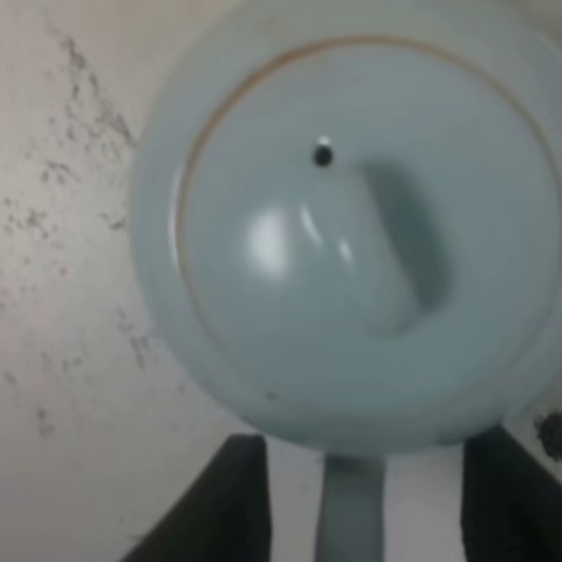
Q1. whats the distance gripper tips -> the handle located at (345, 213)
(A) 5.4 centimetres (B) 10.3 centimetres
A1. (A) 5.4 centimetres

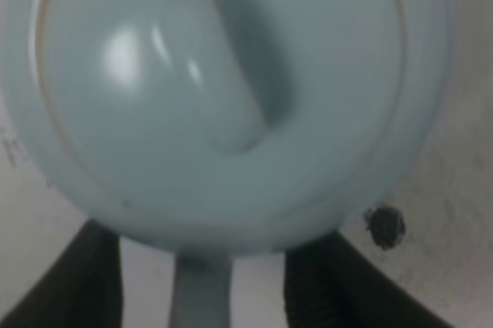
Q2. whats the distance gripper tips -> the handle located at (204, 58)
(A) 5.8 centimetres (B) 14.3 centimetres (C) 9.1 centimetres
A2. (A) 5.8 centimetres

